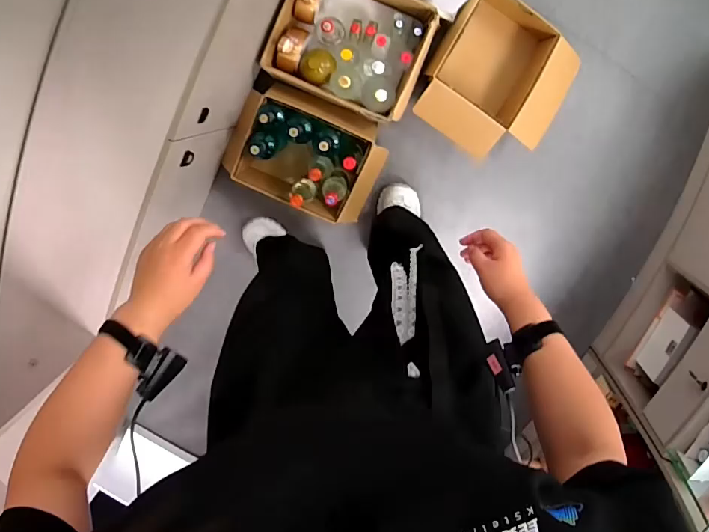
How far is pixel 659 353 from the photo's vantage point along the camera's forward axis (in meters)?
1.396

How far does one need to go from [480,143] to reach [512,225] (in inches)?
11.43

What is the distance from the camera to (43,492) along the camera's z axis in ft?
1.020

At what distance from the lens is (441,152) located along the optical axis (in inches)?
50.92

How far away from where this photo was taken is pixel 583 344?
1676 mm

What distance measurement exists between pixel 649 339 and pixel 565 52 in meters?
1.097

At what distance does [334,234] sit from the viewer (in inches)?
57.37

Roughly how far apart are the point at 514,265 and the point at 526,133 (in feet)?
2.650

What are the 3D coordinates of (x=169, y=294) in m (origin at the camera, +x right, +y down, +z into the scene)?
(-0.204, 0.035, 0.485)

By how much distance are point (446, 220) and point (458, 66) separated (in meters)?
0.474

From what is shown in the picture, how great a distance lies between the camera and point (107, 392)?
0.409m

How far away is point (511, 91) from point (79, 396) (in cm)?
131.1

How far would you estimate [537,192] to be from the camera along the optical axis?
1.344 metres

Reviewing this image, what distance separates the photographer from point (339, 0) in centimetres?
116.2

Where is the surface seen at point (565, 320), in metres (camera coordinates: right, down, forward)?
(0.793, 0.217, 1.584)

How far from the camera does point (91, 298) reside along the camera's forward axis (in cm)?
86.5

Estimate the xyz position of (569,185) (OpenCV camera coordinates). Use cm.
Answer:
(70.8, -23.3, 136.6)
